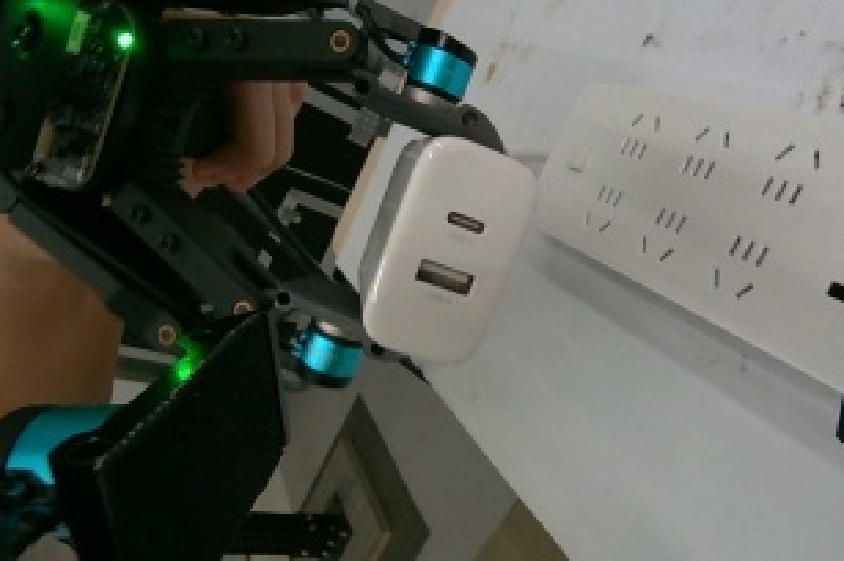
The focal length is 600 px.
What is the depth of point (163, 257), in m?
0.15
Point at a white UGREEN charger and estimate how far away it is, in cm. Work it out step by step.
Pixel: (452, 226)
Endpoints: (400, 350), (482, 145)
Size in the image = √((482 − 400)² + (350 − 145)²) = 221 px
True size ≈ 4.8 cm
Distance from the camera = focal length × true size ÷ size in the image = 600 × 4.8 ÷ 221 = 13.0 cm
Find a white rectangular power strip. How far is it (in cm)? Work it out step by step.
Pixel: (787, 218)
Endpoints: (773, 356), (811, 117)
Size in the image = √((811 − 773)² + (356 − 117)²) = 242 px
True size ≈ 9.1 cm
Distance from the camera = focal length × true size ÷ size in the image = 600 × 9.1 ÷ 242 = 22.6 cm
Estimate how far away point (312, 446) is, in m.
2.21
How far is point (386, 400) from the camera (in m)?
1.89
